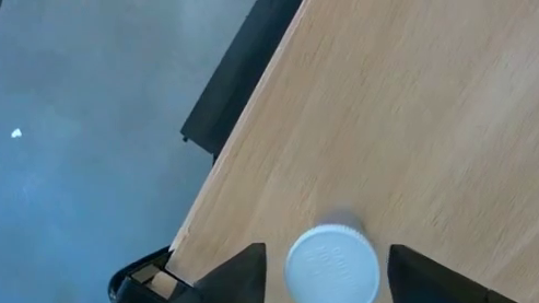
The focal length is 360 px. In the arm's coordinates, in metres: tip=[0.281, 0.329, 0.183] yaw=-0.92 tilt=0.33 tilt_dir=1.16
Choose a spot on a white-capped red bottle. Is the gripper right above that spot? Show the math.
White-capped red bottle: pixel (331, 271)
Going straight down, the gripper lands at: (334, 261)
Offset right in the image ≈ 0.000 m
Offset up in the image ≈ 0.001 m
Image right, in the arm's axes = (cos(yaw), sin(yaw)) = (cos(-0.92), sin(-0.92)) = (0.606, -0.796)
Image up, in the arm's axes = (-sin(yaw), cos(yaw)) = (0.796, 0.606)
Move = offset right * image right + offset up * image up = 0.000 * (0.606, -0.796) + 0.001 * (0.796, 0.606) = (0.001, 0.001) m
Target = tip + move = (0.281, 0.329) + (0.001, 0.001) = (0.282, 0.330) m
Length of the move = sqrt(0.001^2 + 0.001^2) = 0.001 m
Lined up (within 0.02 m)? 0.001 < 0.02, so yes
